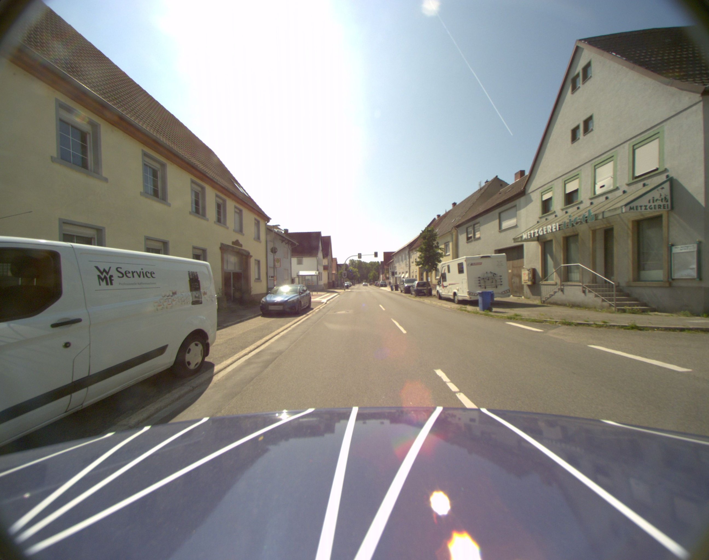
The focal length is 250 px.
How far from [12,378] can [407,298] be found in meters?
22.4

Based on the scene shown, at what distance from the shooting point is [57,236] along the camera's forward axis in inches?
244

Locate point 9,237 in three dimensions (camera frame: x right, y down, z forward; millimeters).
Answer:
(-7440, -975, 5350)

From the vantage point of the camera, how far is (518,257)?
17616 mm

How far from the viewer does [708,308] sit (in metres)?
7.59

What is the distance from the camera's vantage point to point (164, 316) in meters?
3.51

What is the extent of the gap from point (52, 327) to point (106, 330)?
0.45 m

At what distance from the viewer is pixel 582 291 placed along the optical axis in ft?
34.3

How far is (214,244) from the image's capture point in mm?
12774

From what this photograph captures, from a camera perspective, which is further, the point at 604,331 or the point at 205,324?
the point at 604,331

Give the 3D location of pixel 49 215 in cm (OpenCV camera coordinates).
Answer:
(-742, -163, 602)

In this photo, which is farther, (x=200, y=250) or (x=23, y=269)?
(x=200, y=250)

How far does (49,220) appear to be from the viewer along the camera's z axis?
6.02 metres

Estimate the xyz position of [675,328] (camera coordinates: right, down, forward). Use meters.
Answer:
(8.84, 1.26, 6.90)

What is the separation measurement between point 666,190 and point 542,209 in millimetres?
6507

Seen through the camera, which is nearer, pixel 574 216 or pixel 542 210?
pixel 574 216

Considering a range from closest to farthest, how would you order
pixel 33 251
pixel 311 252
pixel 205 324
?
pixel 205 324 < pixel 33 251 < pixel 311 252

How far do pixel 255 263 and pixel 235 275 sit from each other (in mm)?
2767

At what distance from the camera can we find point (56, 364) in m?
2.24

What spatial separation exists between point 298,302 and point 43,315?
31.6 feet

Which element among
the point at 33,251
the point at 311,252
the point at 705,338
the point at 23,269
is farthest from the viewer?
the point at 311,252

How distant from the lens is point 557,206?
13515 millimetres

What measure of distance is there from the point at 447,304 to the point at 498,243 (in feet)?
24.4
